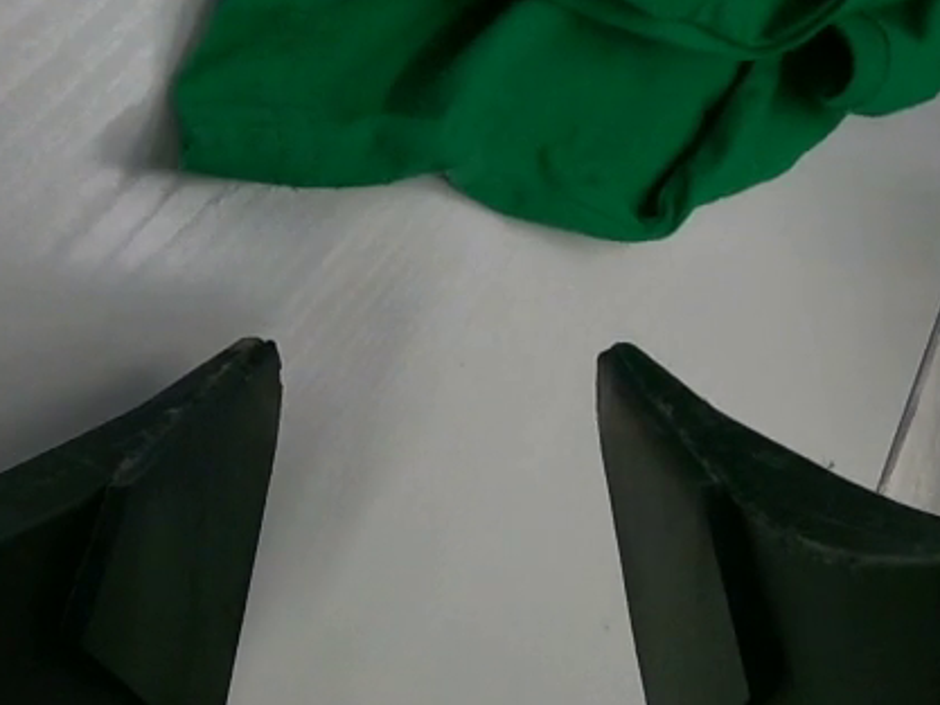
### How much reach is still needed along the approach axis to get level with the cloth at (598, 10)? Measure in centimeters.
~9.0 centimeters.

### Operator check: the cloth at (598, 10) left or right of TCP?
Right.

